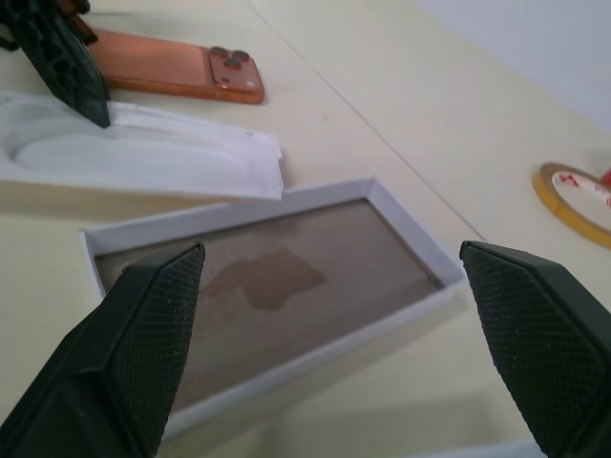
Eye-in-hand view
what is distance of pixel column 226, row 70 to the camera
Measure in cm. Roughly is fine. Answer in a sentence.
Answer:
Looking through the camera, pixel column 226, row 70 is about 32 cm away.
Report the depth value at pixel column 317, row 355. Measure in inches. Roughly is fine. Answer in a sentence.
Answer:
Pixel column 317, row 355 is at a depth of 6 in.
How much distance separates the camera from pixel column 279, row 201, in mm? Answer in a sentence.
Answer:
Pixel column 279, row 201 is at a depth of 229 mm.
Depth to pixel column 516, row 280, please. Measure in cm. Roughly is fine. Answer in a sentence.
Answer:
In camera coordinates, pixel column 516, row 280 has a depth of 8 cm.
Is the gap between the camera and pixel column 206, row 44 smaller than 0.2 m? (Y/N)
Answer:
N
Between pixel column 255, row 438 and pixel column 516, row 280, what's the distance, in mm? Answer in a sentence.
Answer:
The distance of pixel column 255, row 438 from pixel column 516, row 280 is about 110 mm.
